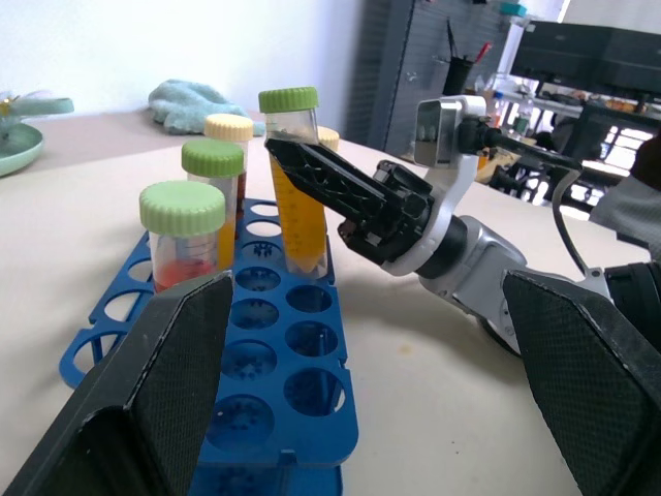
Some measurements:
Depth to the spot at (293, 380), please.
18.8 centimeters.
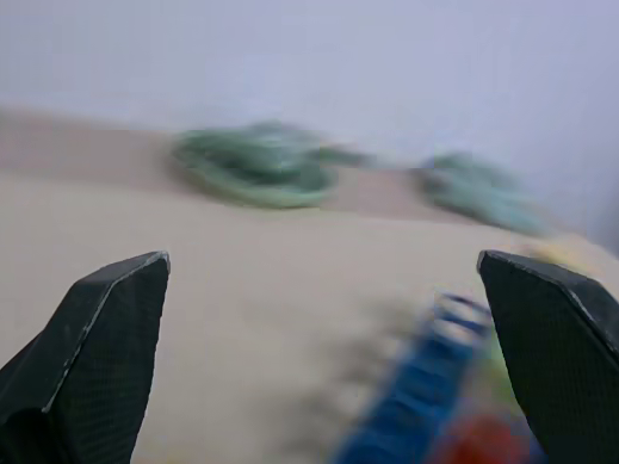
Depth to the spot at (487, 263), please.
10.1 centimeters.
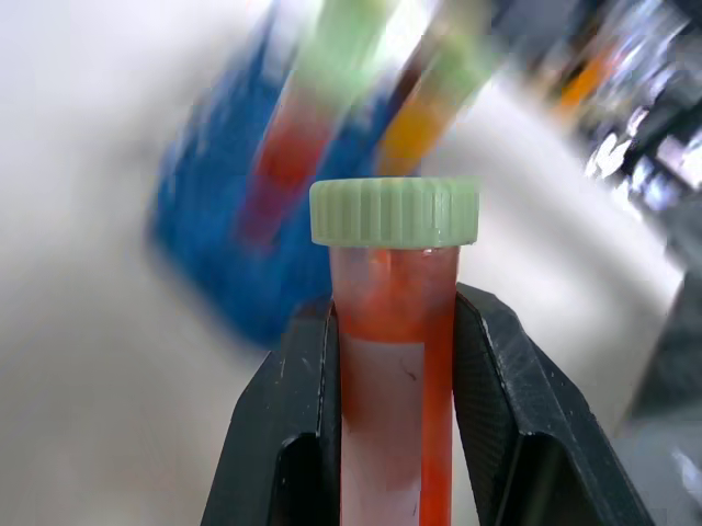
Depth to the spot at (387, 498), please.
8.7 centimeters.
